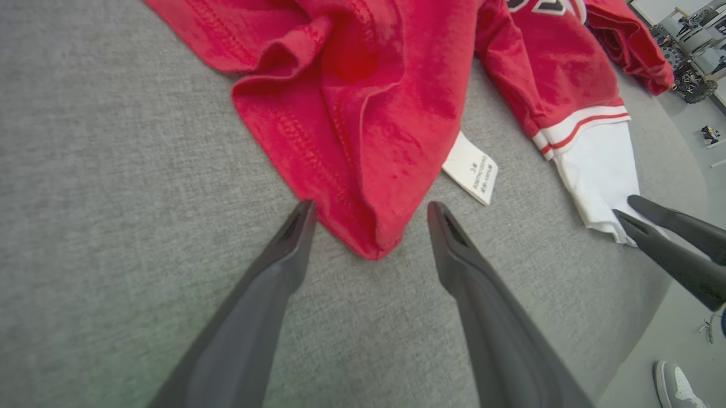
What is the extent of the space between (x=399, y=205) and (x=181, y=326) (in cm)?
7.8

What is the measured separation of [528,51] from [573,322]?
162mm

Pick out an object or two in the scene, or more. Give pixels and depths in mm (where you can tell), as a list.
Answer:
- white care label [471,168]: 136 mm
- shoe [678,387]

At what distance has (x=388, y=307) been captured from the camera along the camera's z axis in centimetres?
9.9

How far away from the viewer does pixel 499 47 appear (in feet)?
0.54

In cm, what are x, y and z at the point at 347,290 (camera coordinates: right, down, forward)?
(-0.6, 3.4, 9.5)

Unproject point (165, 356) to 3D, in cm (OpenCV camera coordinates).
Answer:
(-5.3, 4.4, 7.0)

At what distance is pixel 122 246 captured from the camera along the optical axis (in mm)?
74

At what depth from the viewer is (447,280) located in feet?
0.28

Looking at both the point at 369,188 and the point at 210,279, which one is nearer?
the point at 210,279

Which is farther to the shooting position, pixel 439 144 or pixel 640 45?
pixel 640 45

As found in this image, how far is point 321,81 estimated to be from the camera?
0.368 feet

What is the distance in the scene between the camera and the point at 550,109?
6.67 inches

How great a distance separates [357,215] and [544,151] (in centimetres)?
13.6

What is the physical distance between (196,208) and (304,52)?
0.06 meters

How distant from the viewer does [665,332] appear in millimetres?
180

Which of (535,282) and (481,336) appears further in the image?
(535,282)

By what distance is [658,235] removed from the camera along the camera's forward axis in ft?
0.57
